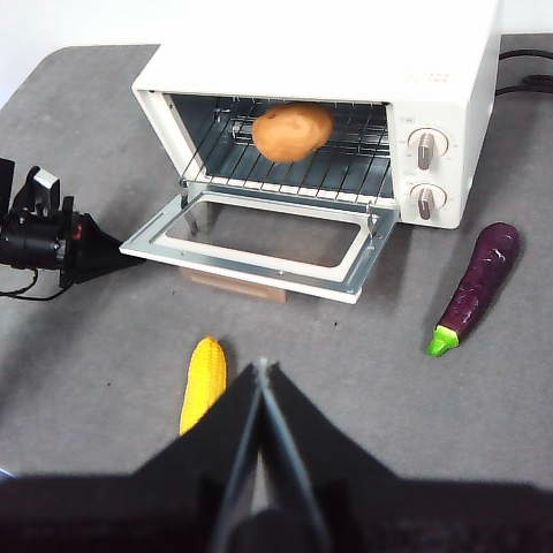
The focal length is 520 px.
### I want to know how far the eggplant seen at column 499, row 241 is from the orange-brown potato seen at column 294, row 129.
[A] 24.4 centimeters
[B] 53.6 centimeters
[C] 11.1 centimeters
[A]

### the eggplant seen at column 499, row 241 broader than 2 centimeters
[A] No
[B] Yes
[B]

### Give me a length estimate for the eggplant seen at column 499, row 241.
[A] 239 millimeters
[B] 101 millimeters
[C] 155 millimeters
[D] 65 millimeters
[C]

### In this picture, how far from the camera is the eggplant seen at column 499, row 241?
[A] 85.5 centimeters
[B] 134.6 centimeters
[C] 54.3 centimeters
[C]

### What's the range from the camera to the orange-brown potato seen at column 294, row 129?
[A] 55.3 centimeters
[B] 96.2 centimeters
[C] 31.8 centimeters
[A]

